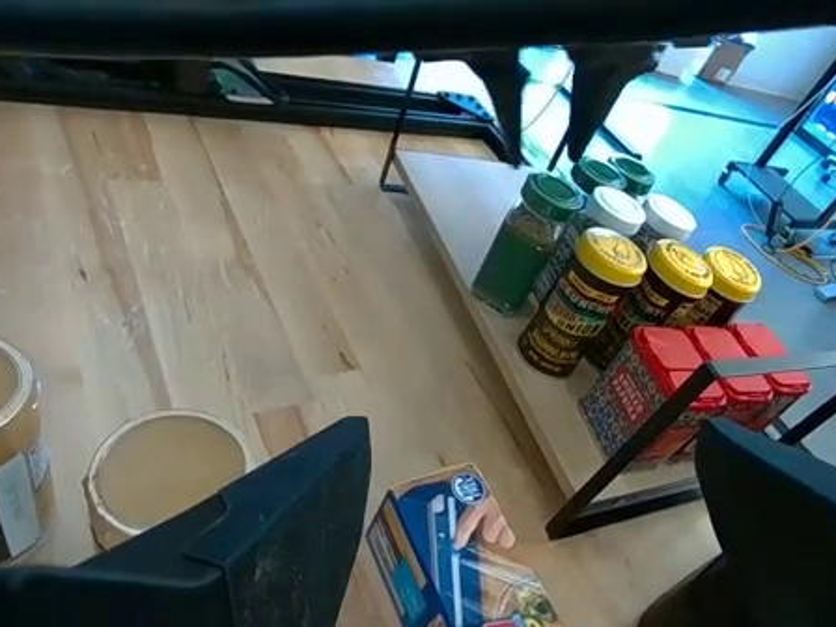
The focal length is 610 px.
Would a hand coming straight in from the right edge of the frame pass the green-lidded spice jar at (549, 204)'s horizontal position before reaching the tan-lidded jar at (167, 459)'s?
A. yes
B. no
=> A
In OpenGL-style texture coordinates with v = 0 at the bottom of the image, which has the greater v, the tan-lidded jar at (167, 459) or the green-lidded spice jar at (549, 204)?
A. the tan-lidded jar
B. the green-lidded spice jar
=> B
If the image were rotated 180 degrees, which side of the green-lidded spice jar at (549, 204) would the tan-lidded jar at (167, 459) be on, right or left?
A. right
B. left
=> A
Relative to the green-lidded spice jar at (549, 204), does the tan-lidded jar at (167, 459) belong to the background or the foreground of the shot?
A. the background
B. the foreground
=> B
